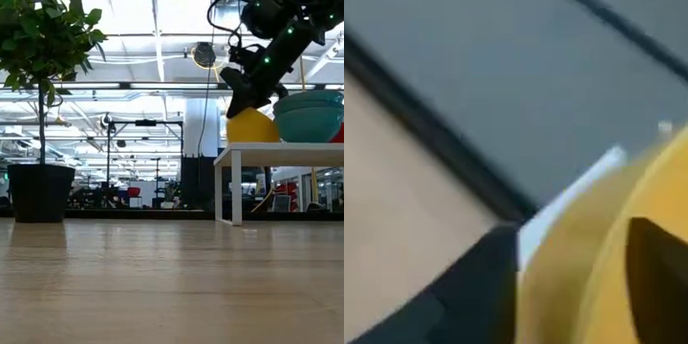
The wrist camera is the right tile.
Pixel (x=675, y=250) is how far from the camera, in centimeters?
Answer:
8.9
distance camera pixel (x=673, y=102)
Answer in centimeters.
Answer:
156.6
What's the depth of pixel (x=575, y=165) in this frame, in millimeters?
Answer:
1393
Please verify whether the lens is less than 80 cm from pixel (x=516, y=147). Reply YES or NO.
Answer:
NO
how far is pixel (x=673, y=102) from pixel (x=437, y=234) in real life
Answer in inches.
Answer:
53.4
